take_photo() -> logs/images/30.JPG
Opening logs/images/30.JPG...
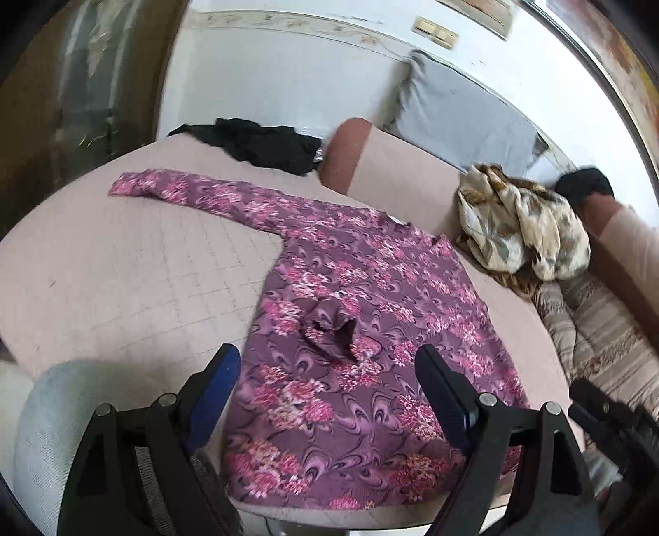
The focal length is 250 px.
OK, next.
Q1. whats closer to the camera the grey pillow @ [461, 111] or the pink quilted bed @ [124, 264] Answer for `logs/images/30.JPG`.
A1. pink quilted bed

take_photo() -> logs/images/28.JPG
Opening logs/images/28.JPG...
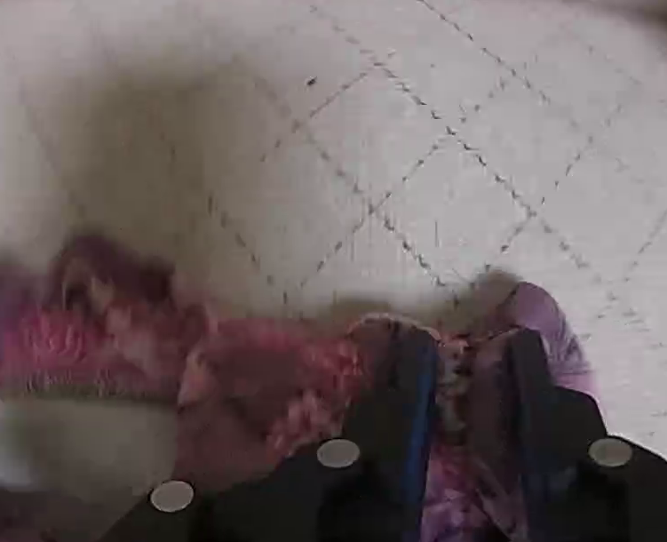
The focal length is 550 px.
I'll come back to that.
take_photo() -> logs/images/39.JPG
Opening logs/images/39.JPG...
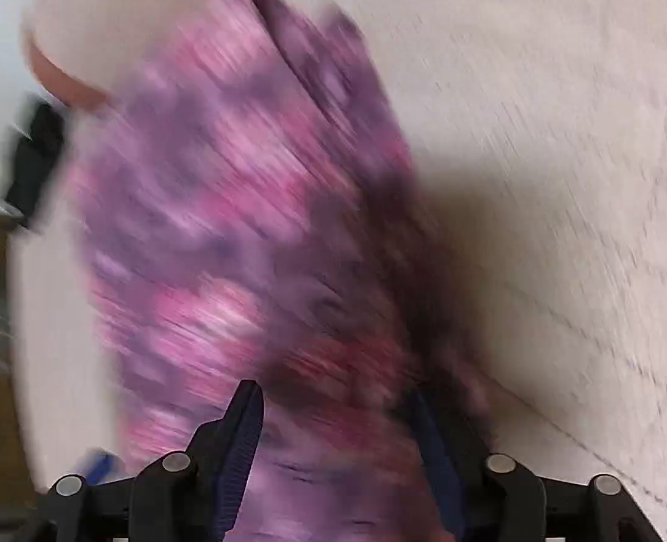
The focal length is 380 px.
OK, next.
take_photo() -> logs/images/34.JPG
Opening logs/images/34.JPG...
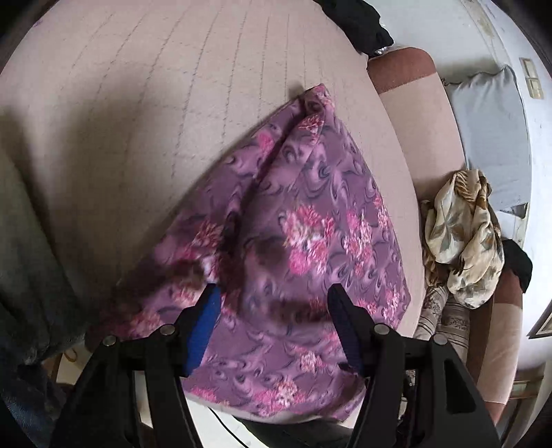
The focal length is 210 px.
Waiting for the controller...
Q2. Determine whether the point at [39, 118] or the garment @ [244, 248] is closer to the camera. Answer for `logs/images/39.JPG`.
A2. garment @ [244, 248]

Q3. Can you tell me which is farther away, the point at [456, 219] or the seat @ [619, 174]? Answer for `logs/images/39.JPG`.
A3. point at [456, 219]

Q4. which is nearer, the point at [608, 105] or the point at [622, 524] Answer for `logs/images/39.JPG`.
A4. point at [622, 524]

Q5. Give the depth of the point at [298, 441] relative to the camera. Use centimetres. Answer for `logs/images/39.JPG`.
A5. 11.2

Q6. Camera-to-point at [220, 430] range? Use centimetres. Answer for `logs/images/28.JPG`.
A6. 12.2

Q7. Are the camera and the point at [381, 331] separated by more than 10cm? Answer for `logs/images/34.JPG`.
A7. No.

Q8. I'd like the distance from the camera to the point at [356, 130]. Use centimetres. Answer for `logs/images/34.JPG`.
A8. 28.3

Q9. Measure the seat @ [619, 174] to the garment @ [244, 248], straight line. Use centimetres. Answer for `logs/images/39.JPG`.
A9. 13.2

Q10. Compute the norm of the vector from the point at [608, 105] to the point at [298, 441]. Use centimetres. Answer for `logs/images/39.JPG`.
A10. 15.9

